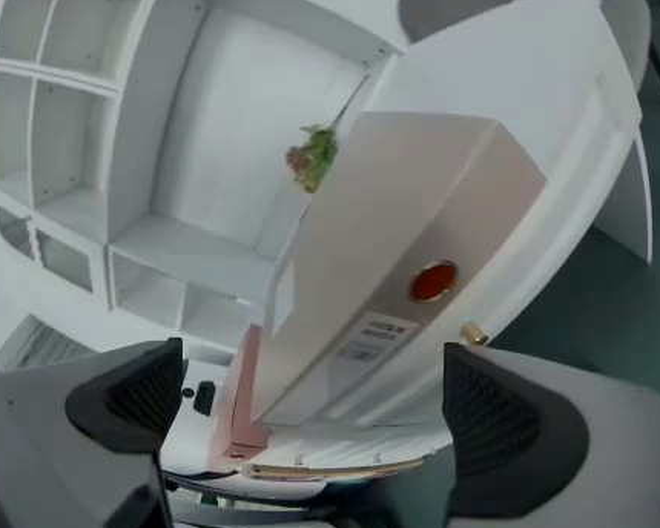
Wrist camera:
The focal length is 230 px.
What distance separates the spot at (126, 181) from the camera?

45.9 centimeters

what is distance of the spot at (249, 227) to the camera

78.4 centimeters

What is the depth value of the spot at (238, 442)?

28.6 centimeters

Estimate the distance from the camera to the spot at (198, 146).

59.0 centimeters

Length of the straight line joining the spot at (244, 346) and the spot at (126, 181)?

53.5 centimeters

How big is the depth gap between the spot at (212, 183) and the spot at (227, 60)?

21.0 centimeters

